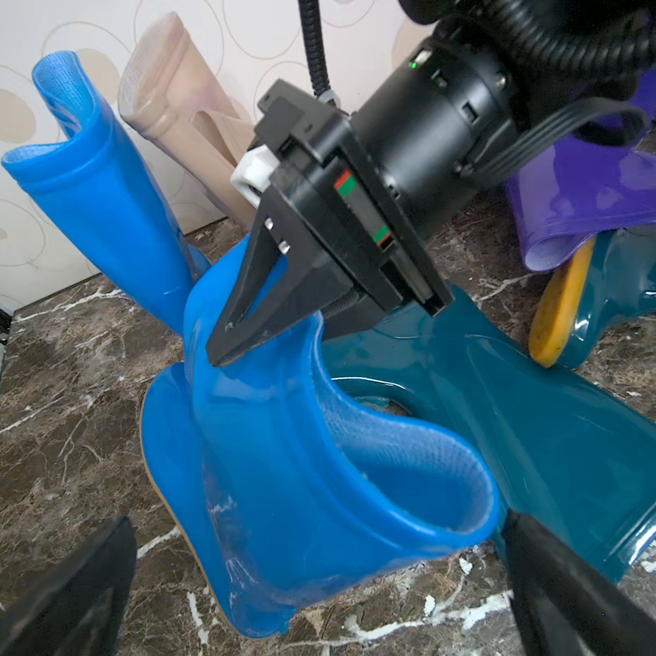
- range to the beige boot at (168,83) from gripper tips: 346 millimeters
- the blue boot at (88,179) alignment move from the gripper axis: left 131 millimeters, up 64 millimeters
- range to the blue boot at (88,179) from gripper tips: 216 millimeters
